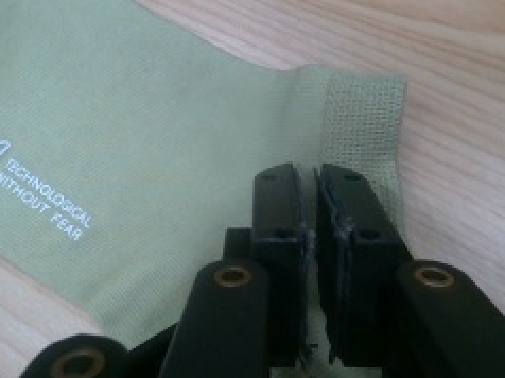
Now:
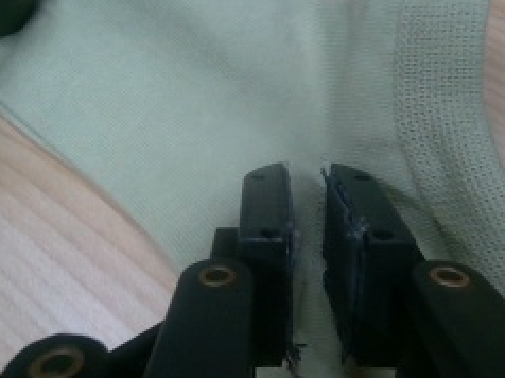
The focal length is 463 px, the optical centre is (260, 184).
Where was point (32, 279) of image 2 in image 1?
out of view
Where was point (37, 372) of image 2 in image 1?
on the gripper
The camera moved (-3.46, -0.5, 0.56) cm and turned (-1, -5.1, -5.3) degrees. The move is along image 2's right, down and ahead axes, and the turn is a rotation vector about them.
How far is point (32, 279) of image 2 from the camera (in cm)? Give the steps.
In image 1: out of view, so can't triangulate
Depth ≈ 12.1 cm
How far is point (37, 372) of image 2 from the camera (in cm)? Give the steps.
In image 1: it moves with the camera, so can't triangulate
Depth ≈ 5.6 cm
